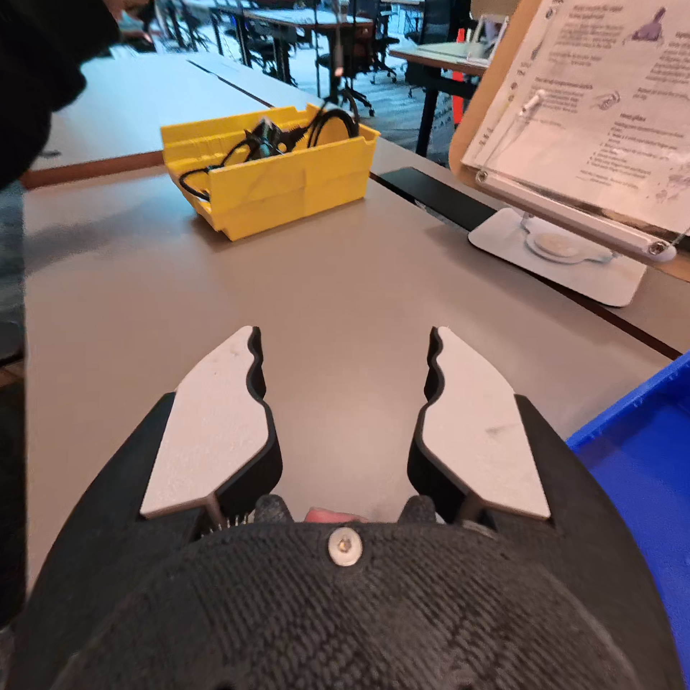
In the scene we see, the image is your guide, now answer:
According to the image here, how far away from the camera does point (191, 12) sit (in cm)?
394.6

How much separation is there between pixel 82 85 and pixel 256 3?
451.0cm

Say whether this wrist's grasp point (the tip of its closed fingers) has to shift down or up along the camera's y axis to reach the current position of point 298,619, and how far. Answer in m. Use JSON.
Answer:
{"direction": "down", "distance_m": 0.048}

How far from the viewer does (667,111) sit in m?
0.265

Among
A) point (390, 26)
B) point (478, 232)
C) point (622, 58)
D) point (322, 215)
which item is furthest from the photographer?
point (390, 26)

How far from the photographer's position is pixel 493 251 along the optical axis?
17.18 inches

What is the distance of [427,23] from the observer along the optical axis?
11.286ft

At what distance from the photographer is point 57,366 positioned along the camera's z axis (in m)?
0.295

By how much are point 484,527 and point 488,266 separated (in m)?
0.429

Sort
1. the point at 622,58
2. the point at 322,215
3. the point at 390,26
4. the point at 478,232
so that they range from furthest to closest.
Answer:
the point at 390,26 → the point at 322,215 → the point at 478,232 → the point at 622,58

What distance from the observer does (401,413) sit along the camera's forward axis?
273 mm

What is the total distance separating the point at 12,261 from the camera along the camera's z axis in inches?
61.52

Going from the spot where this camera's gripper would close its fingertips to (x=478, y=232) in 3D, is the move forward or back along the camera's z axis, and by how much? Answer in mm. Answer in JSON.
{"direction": "forward", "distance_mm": 326}

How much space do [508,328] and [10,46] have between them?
56.1 cm

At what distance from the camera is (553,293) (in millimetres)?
386

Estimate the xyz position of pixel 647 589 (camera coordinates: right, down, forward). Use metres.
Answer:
(0.050, 0.041, 0.048)

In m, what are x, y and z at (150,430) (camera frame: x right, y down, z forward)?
(-0.051, 0.022, 0.075)

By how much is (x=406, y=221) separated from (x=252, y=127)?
33.3 centimetres

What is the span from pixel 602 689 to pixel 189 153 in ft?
2.163

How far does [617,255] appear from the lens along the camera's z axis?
0.405 meters

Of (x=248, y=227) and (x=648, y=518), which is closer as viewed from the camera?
(x=648, y=518)

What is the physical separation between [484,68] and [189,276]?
1.843 metres

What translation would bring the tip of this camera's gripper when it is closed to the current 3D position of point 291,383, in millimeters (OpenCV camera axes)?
(-54, 47, 146)

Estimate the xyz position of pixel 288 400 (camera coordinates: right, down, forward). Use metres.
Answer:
(-0.055, 0.054, 0.278)

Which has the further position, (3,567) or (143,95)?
(143,95)

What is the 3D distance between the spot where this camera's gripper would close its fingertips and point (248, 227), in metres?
0.369

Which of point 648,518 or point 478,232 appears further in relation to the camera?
point 478,232
